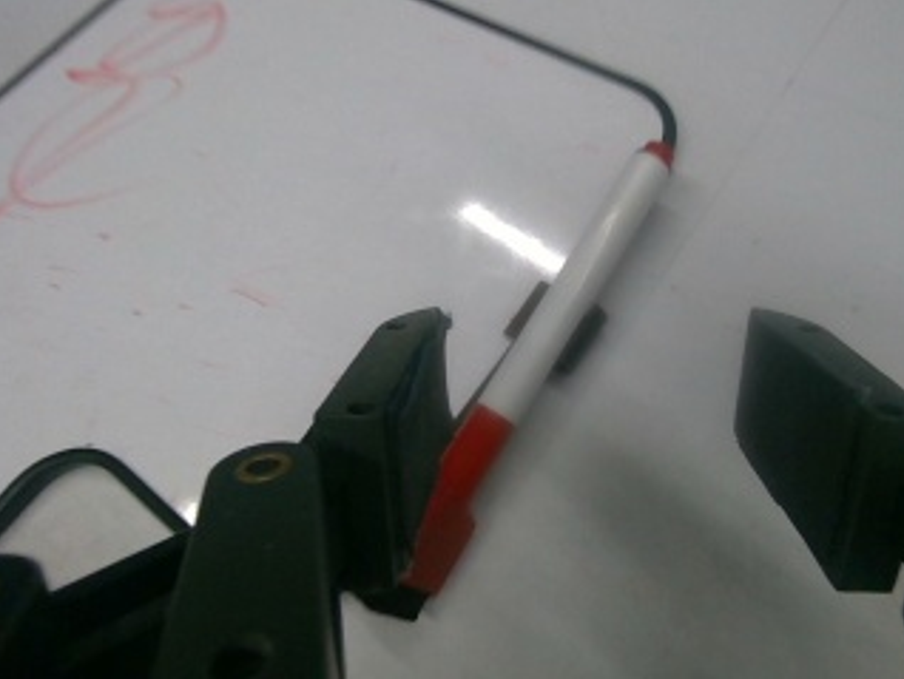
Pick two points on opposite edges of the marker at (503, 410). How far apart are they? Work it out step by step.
Physical size ≈ 12.1 cm
Edges: (407, 586), (651, 143)
Apparent size = sqrt((651 - 407)^2 + (586 - 143)^2) = 506 px
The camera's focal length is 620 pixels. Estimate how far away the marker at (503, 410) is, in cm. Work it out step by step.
Depth = focal length * physical size / apparent size = 620 * 12.1 / 506 = 14.8 cm
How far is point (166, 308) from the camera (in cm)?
16.2
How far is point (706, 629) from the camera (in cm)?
12.1
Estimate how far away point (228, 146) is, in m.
0.182
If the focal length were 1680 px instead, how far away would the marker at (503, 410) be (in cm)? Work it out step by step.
Depth = focal length * physical size / apparent size = 1680 * 12.1 / 506 = 40.2 cm
